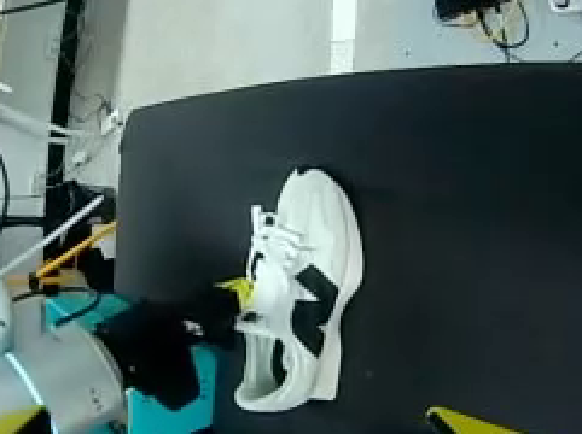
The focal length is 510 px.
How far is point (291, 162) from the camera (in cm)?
66.6
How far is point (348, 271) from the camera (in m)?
0.558
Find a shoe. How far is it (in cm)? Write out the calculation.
Location: (307, 256)
Opposite edges: (284, 410), (316, 171)
Apparent span = √((316 − 284)² + (410 − 171)²) = 241 px
Physical span ≈ 28.0 cm
Distance = focal length × physical span ÷ apparent span = 510 × 28.0 ÷ 241 = 59.3 cm
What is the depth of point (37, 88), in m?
3.407
